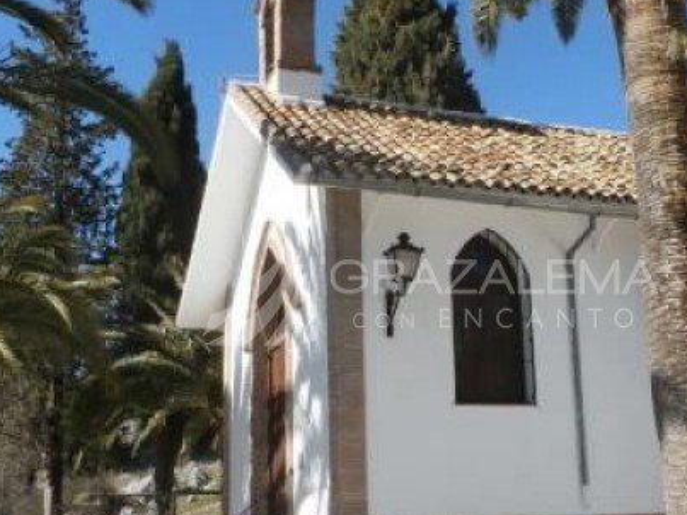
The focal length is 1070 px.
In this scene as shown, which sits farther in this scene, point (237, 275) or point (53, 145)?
point (53, 145)

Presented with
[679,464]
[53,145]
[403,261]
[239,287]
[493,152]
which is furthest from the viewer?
[53,145]

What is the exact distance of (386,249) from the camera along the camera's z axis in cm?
1121

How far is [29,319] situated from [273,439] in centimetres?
471

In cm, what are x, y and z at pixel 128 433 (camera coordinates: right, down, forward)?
(-631, 522, 3191)

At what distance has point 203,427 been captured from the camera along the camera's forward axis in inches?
1089

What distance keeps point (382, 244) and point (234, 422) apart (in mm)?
6402

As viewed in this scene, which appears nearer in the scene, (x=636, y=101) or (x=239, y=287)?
(x=636, y=101)

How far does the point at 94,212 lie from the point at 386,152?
75.2 ft

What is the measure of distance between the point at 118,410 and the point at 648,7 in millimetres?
21716

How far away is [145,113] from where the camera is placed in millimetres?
11027

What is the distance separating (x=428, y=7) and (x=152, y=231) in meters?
10.5

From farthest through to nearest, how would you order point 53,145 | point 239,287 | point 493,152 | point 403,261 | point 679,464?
point 53,145 > point 239,287 > point 493,152 > point 403,261 > point 679,464

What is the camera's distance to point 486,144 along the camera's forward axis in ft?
45.2

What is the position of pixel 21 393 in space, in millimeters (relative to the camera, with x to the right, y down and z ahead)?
(-8848, 3753, 30095)

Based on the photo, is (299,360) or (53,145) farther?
(53,145)

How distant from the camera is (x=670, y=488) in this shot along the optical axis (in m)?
7.83

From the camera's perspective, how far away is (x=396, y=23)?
29750 millimetres

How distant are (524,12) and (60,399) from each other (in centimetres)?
2208

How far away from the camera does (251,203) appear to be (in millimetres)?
15553

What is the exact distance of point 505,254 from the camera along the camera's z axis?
1197cm

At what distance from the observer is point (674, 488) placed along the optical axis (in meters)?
7.79

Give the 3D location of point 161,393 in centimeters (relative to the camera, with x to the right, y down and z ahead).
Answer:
(-446, 334, 2655)
